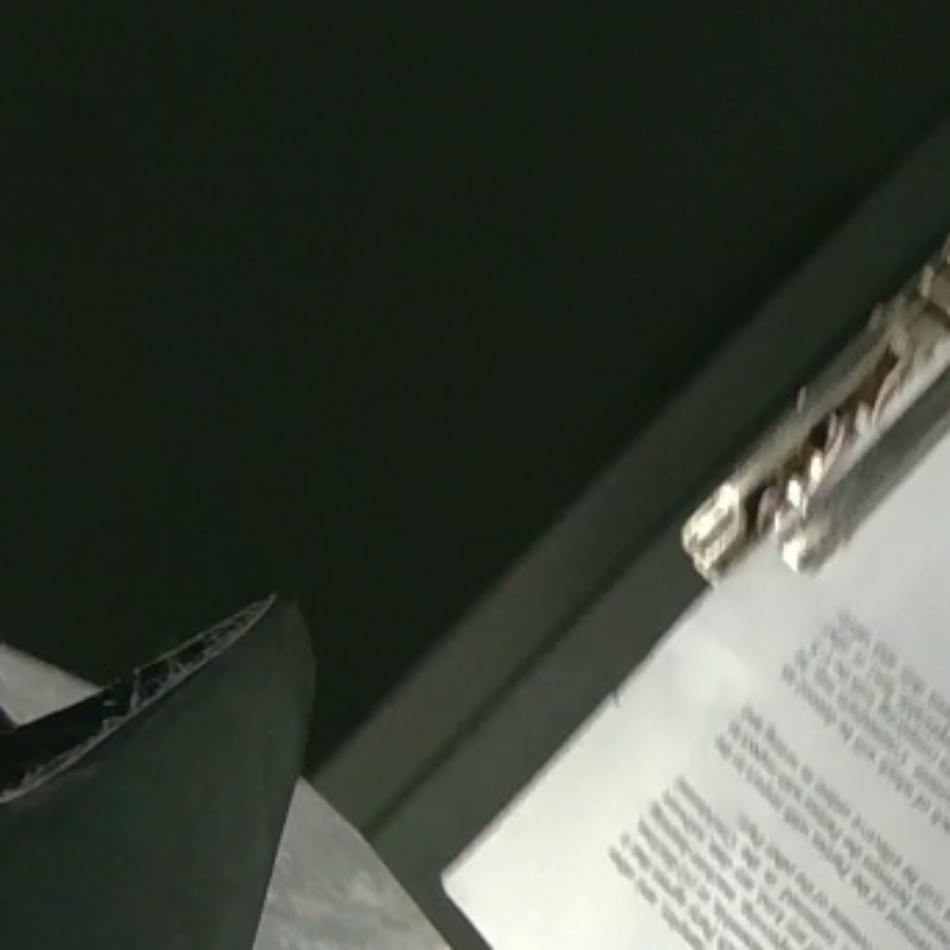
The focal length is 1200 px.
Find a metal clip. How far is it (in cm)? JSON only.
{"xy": [793, 498], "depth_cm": 27.6}
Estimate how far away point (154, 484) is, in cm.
21.7
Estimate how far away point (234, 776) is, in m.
0.121
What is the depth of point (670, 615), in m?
0.278
